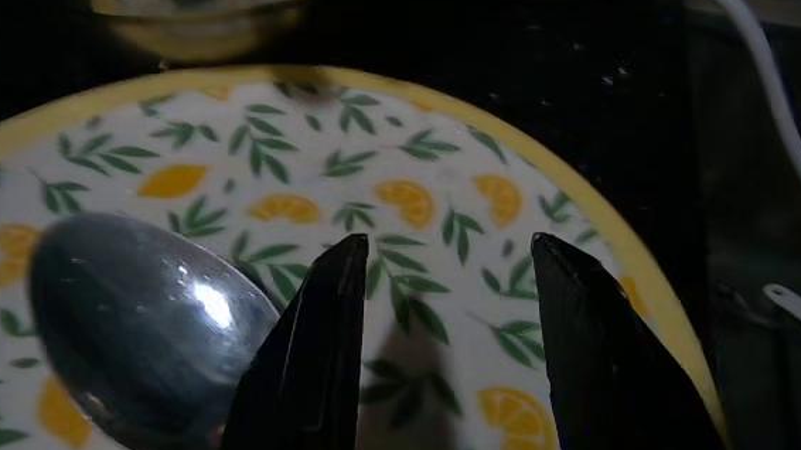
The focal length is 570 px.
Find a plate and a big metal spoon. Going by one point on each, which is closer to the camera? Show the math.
Plate: at (423, 166), depth ≈ 17.8 cm
Big metal spoon: at (149, 327), depth ≈ 12.3 cm
Compare the depths: 12.3 < 17.8
Closer: big metal spoon
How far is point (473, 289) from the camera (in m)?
0.147
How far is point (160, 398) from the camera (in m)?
0.117
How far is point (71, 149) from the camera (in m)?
0.172
